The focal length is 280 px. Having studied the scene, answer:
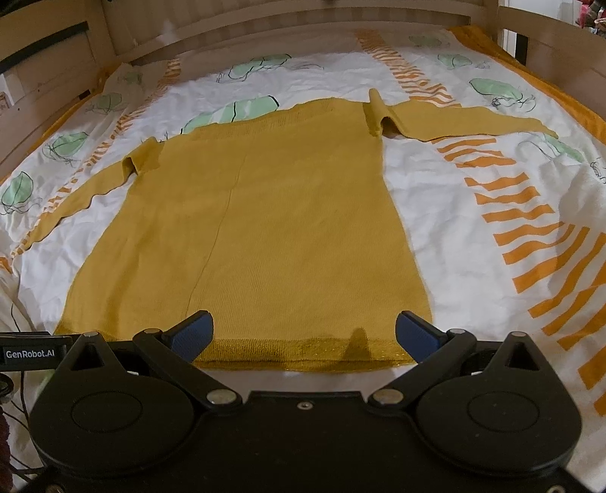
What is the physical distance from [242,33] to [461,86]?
1.056 metres

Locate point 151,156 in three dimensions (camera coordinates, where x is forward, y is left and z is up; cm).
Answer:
(47.7, 30.6, 18.1)

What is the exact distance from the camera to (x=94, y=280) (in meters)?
0.274

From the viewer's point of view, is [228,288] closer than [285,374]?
No

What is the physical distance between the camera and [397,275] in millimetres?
221

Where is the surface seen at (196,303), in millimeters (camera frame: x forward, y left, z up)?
(231, 96, -47)

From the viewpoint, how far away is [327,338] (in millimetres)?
192

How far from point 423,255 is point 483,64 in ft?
2.651

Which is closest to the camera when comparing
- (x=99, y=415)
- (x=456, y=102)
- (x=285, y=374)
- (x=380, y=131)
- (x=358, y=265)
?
(x=99, y=415)

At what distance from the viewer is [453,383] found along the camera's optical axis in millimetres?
56

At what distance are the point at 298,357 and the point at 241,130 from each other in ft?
1.410

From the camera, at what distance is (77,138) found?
66.5 centimetres

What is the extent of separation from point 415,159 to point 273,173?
18.7 centimetres

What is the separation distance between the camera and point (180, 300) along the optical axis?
0.237 meters

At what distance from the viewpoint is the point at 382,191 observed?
11.42 inches

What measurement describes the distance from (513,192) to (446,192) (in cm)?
9.3

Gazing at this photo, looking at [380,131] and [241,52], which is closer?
[380,131]

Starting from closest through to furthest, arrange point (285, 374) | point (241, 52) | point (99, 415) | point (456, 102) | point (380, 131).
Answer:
point (99, 415)
point (285, 374)
point (380, 131)
point (456, 102)
point (241, 52)

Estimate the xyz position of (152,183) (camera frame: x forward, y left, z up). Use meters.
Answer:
(0.408, 0.254, 0.107)

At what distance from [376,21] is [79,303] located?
4.544 feet

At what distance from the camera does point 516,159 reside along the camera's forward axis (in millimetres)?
301

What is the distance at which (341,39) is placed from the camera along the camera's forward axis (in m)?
0.883

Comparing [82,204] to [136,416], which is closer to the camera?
[136,416]
